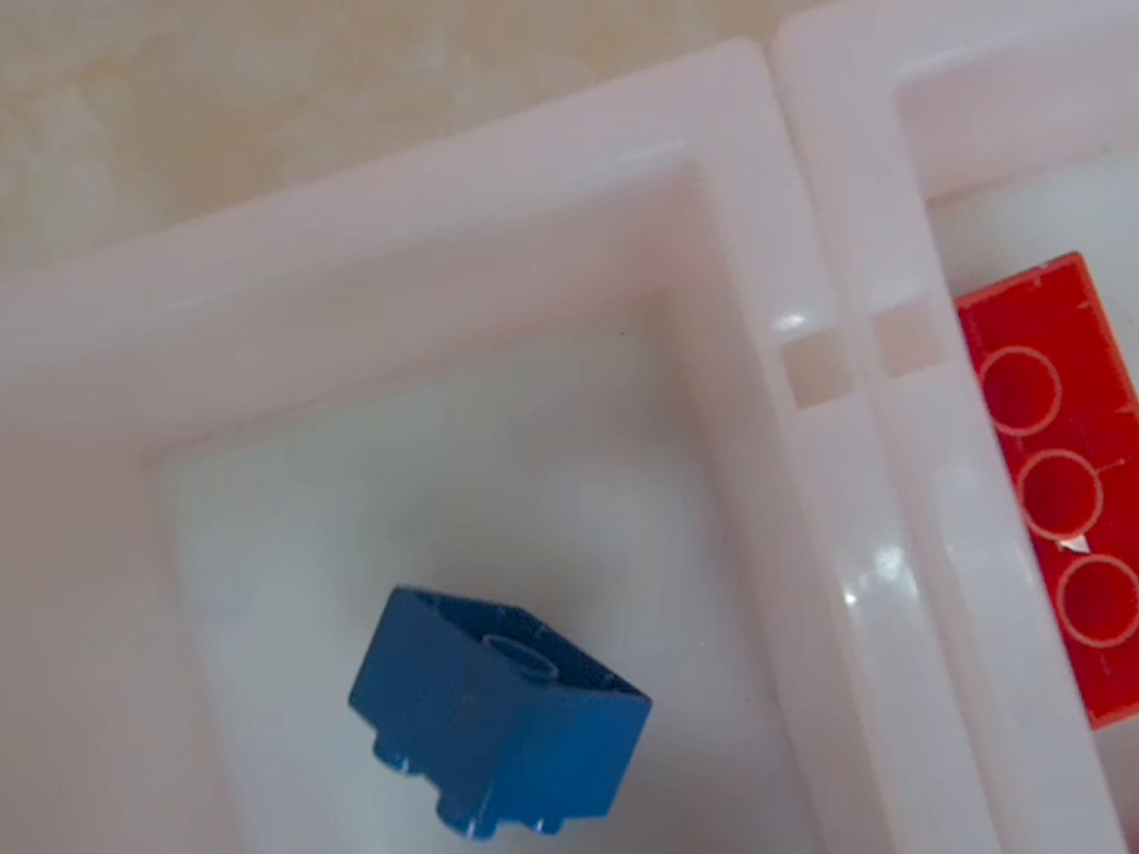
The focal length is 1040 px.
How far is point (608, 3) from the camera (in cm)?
19.6
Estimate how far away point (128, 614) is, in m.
0.169
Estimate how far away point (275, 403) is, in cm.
17.9
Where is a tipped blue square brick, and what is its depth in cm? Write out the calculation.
Position in the image: (501, 725)
Endpoints: (359, 667), (625, 778)
Apparent size = √((625 - 359)² + (778 - 667)²) = 288 px
Physical size ≈ 4.4 cm
Distance from the camera = focal length × physical size / apparent size = 1040 × 4.4 / 288 = 15.9 cm
